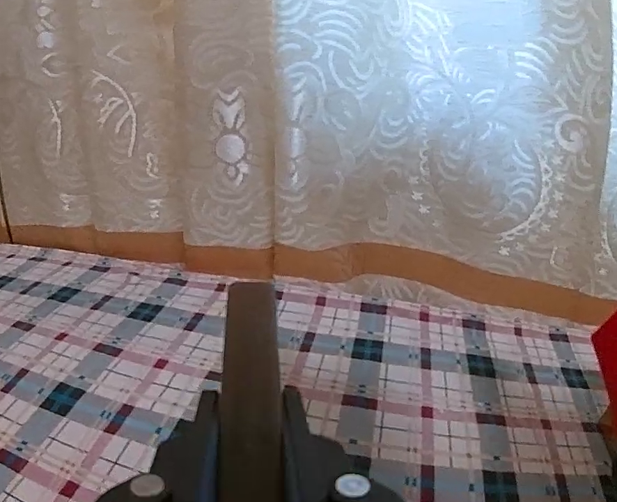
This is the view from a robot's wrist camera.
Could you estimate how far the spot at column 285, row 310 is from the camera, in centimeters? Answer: 32.6 cm
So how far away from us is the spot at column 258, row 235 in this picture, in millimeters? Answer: 355 mm
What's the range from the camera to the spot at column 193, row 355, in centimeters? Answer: 26.3 cm
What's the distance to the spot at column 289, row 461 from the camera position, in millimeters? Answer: 84 mm
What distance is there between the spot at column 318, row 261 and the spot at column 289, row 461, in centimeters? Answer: 27.7 cm
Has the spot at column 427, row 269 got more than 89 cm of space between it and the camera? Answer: No
